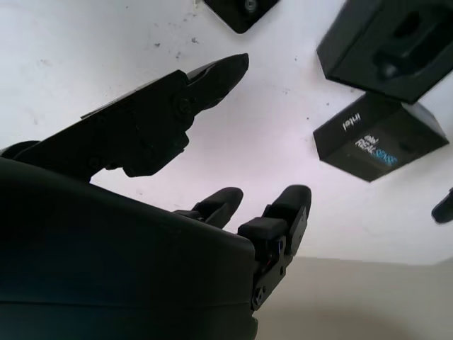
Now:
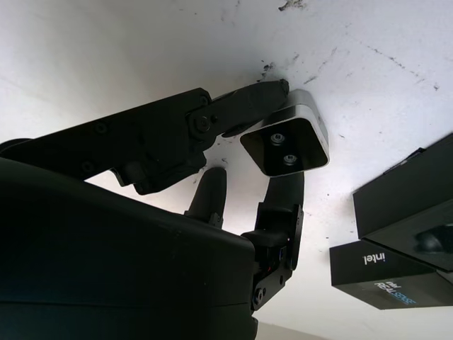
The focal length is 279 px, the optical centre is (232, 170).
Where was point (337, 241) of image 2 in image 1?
[317, 120]
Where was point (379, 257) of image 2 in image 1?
[355, 118]
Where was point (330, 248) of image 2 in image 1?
[314, 133]
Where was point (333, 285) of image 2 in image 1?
[321, 160]
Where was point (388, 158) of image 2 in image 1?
out of view
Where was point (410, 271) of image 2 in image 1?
[382, 117]
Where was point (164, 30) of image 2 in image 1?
out of view
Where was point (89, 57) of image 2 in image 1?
out of view
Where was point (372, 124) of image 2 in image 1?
out of view
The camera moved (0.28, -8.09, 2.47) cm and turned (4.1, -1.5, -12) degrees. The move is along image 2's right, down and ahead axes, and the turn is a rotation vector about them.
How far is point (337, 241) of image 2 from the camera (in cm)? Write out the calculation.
Match in image 1: (317, 120)
Lens distortion: small
Corrected for the turn = (317, 120) rotated by (-4.1, 1.5, 12) degrees = (331, 159)
Parallax in y = 159 - 241 = -82 px
Pixels from centre = 159 - 170 = -11 px
Depth = (focal length * move down - pixels from centre * move ahead) / parallax = (279 * (-8.09) - (-11) * 2.47) / (-82) = (-2257.11 - (-27.17)) / (-82) = -2229.94 / (-82) = 27.2 cm
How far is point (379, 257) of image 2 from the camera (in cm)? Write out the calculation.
Match in image 1: (355, 118)
Lens distortion: small
Corrected for the turn = (355, 118) rotated by (-4.1, 1.5, 12) degrees = (369, 165)
Parallax in y = 165 - 257 = -92 px
Pixels from centre = 165 - 170 = -5 px
Depth = (focal length * move down - pixels from centre * move ahead) / parallax = (279 * (-8.09) - (-5) * 2.47) / (-92) = (-2257.11 - (-12.35)) / (-92) = -2244.76 / (-92) = 24.4 cm
